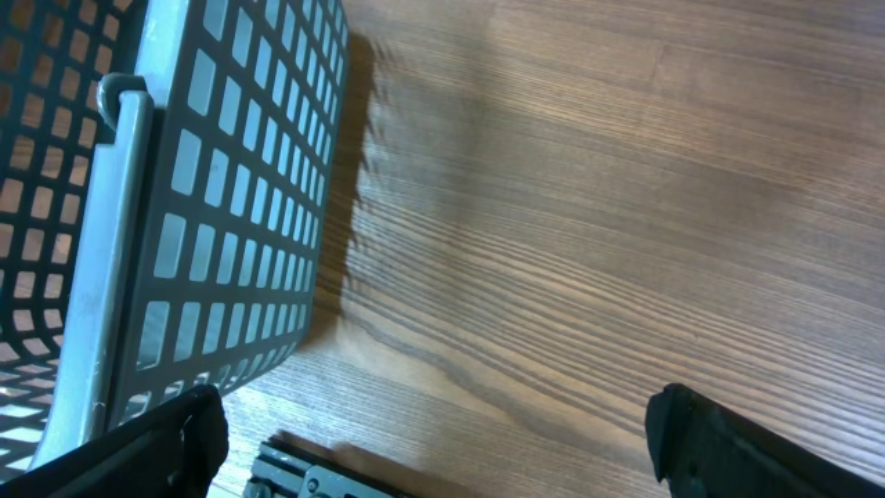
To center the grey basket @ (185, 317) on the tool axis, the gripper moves 0.12 m to the left and 0.04 m down.
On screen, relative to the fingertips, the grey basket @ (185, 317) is higher.
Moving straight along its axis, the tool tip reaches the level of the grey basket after 0.10 m.
